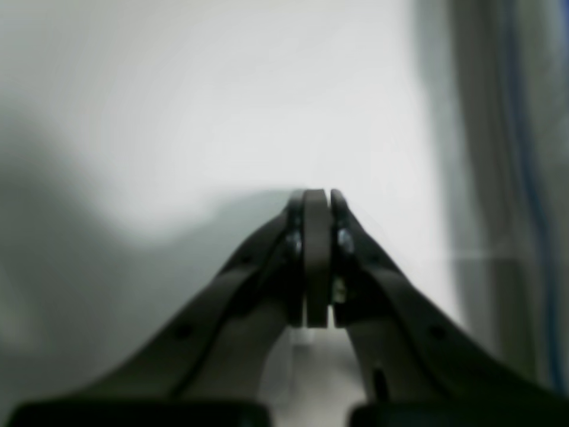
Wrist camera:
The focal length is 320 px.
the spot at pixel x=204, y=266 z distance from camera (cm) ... 13
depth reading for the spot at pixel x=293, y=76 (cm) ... 12
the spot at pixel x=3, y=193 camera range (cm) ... 14
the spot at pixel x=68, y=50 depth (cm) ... 13
